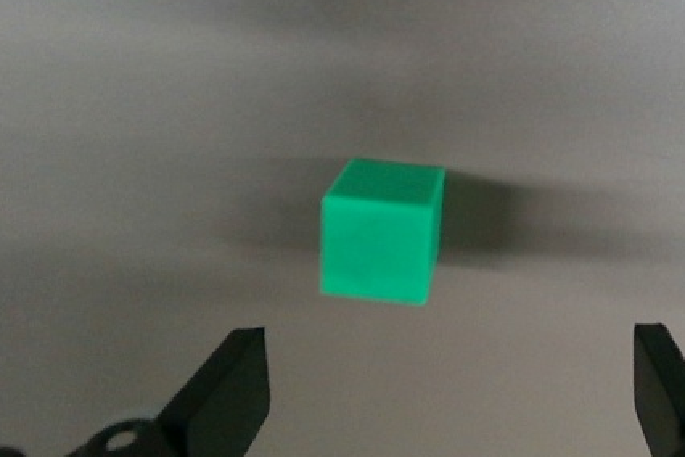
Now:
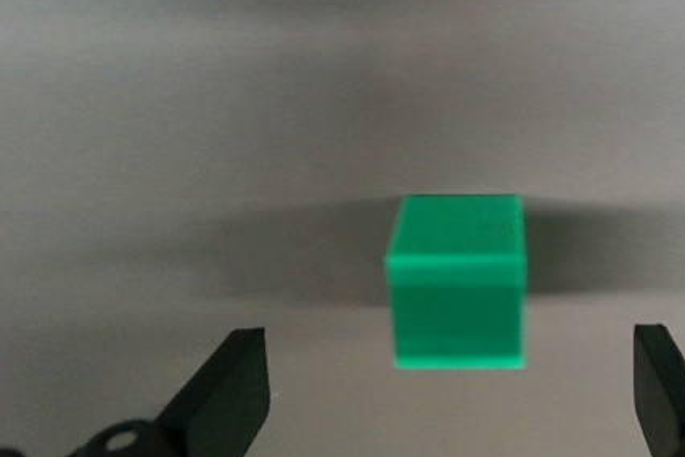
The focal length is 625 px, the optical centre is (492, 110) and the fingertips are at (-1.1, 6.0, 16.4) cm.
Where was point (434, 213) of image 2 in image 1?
[372, 171]
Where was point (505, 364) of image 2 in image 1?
[412, 298]
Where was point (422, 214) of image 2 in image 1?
[361, 171]
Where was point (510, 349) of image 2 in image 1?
[417, 285]
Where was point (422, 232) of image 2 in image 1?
[357, 183]
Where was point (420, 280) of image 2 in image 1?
[348, 218]
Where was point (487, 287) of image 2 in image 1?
[402, 230]
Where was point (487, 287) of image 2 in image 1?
[402, 230]
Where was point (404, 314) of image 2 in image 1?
[333, 245]
